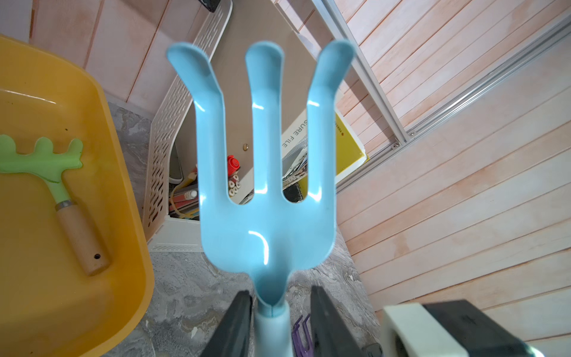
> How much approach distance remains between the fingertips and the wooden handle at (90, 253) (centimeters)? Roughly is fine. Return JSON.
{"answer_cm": 10}
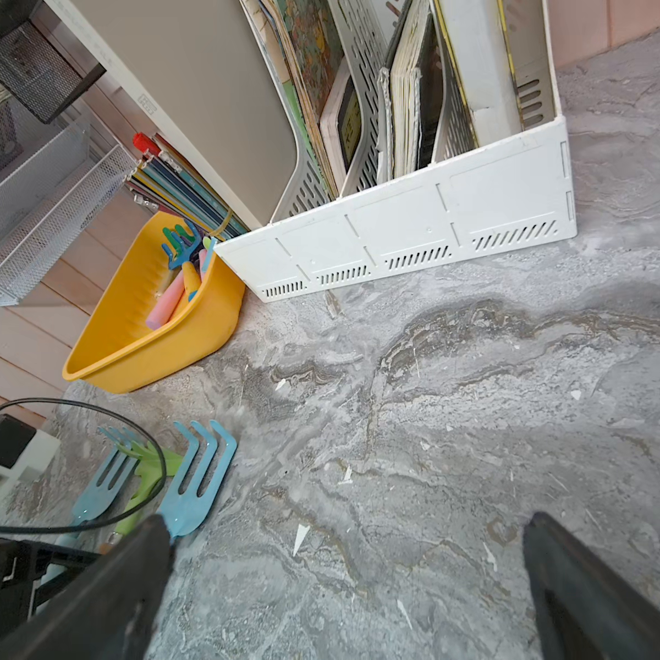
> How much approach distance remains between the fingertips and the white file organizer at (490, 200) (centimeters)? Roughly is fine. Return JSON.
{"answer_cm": 22}
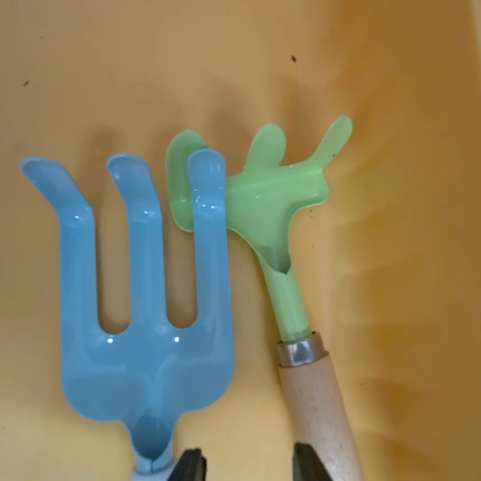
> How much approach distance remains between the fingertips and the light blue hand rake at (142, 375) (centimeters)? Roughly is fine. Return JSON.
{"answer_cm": 3}
